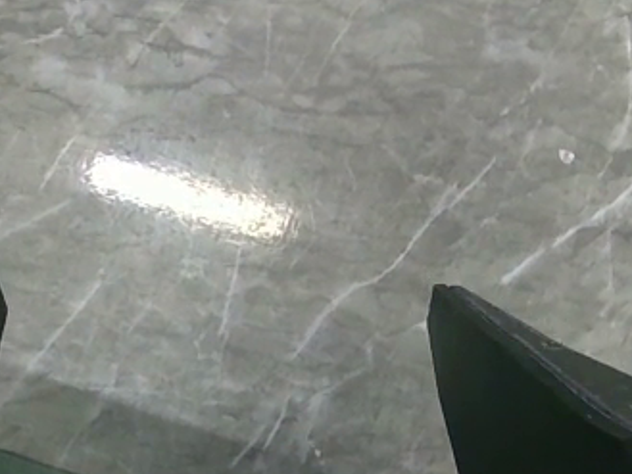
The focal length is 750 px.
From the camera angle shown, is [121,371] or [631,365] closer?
[121,371]

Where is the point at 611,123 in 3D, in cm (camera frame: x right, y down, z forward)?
(13.9, -5.4, 36.6)

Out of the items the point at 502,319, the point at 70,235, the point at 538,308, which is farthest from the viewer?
the point at 538,308

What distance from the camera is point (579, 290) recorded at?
1.185 ft

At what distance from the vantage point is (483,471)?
4.75 inches

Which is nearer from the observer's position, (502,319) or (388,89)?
(502,319)

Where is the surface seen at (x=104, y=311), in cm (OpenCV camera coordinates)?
(-9.7, 3.4, 33.7)

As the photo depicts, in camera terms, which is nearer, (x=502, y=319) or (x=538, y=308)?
(x=502, y=319)

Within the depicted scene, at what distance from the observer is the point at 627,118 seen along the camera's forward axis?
14.45 inches

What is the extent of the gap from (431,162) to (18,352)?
20.9cm

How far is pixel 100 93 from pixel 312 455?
0.193m

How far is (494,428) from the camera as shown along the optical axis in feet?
0.379

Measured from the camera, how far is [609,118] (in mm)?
366

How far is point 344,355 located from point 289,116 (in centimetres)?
11.3

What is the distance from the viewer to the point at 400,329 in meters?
0.351

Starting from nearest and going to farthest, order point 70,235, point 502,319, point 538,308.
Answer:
point 502,319
point 70,235
point 538,308

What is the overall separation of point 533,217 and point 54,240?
0.727 ft

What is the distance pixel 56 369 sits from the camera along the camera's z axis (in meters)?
0.334

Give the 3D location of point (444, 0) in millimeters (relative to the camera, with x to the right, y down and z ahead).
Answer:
(61, -112, 360)

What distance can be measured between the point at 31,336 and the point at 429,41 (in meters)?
0.230

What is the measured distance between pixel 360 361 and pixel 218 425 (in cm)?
7.1

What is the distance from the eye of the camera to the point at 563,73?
0.365m

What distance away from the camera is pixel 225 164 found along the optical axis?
34.6cm
